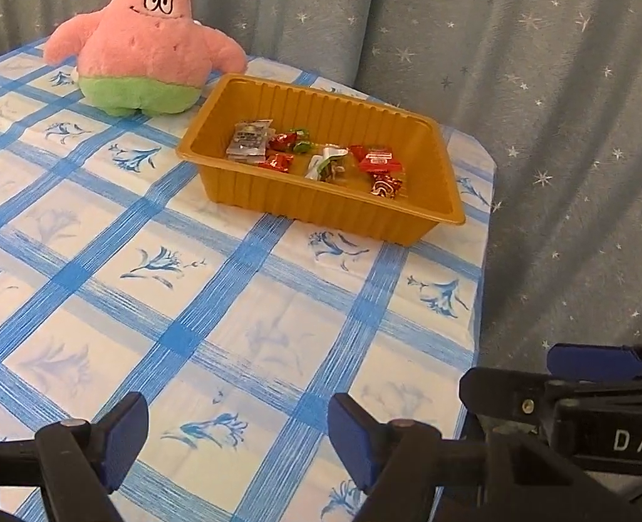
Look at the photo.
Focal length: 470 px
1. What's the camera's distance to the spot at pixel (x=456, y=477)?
8.5 centimeters
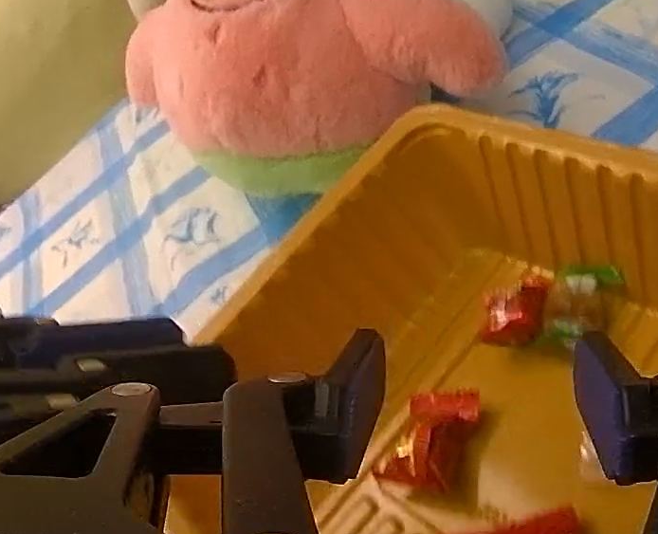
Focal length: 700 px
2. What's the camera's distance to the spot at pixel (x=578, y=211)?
27.1 centimeters
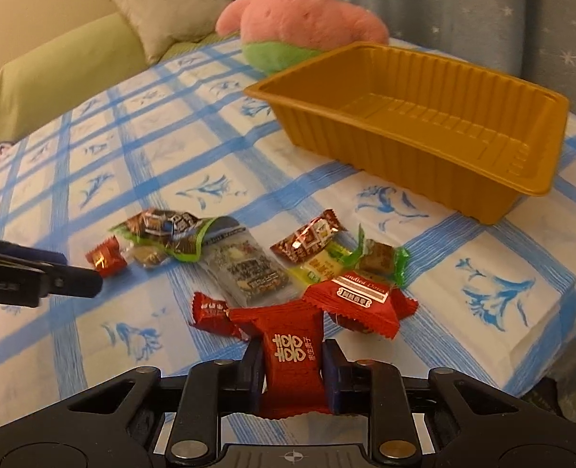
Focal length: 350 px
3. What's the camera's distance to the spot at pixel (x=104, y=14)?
119.9 centimeters
